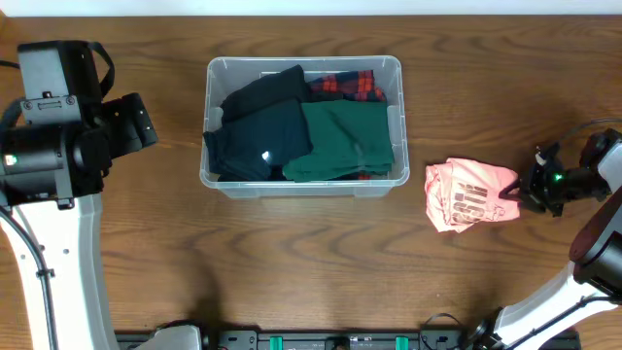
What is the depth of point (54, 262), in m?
0.356
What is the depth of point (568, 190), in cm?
76.8
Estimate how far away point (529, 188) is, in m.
0.800
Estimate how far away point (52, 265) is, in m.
0.356
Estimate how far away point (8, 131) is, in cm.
36.3
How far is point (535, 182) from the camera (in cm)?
81.3
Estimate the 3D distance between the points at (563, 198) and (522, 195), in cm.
6.6
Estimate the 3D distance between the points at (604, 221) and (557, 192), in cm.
29.2
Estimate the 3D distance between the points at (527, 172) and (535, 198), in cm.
6.4
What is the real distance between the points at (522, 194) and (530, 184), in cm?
2.7
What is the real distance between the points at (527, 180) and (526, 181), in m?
0.002
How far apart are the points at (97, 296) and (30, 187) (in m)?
0.109
